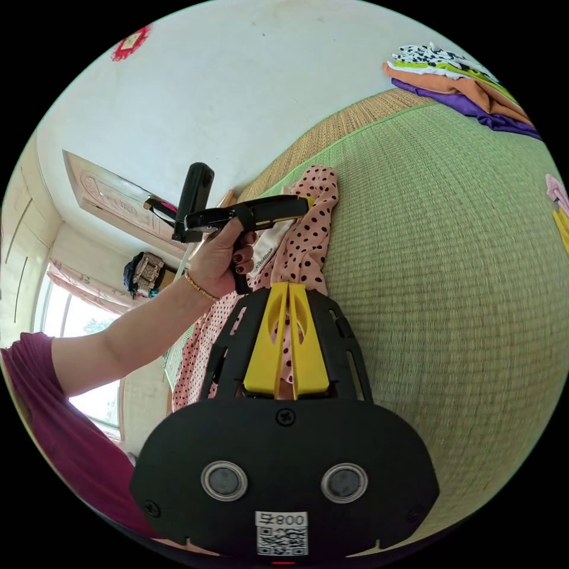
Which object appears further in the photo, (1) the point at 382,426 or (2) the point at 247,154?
(2) the point at 247,154

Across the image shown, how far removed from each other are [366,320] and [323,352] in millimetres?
80

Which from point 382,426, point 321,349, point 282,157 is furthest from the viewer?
point 282,157

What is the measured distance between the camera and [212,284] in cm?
20.7

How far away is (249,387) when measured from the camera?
0.193ft

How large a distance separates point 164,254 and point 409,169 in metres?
2.404

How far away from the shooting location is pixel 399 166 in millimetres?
154

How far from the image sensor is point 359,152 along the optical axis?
22.1 centimetres

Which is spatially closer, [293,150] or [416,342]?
[416,342]

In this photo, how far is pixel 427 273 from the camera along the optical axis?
4.14 inches

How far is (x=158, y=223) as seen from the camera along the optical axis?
130.0cm

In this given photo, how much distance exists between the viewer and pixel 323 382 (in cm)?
6.1

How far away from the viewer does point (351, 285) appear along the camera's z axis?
158 mm

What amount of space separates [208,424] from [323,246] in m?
0.199

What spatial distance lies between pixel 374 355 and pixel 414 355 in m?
0.032

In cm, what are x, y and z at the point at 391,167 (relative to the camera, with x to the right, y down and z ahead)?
(14.2, -16.6, 16.3)

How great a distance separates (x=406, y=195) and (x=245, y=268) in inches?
8.56

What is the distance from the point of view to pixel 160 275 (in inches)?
75.48

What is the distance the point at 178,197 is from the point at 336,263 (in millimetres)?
1203

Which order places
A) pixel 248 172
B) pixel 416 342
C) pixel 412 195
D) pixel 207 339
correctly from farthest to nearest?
pixel 248 172, pixel 207 339, pixel 412 195, pixel 416 342

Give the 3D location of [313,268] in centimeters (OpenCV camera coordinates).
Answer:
(3.0, -2.3, 18.5)

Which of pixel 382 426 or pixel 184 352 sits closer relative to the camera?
pixel 382 426

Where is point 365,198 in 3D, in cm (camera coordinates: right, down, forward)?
(10.1, -11.6, 18.2)
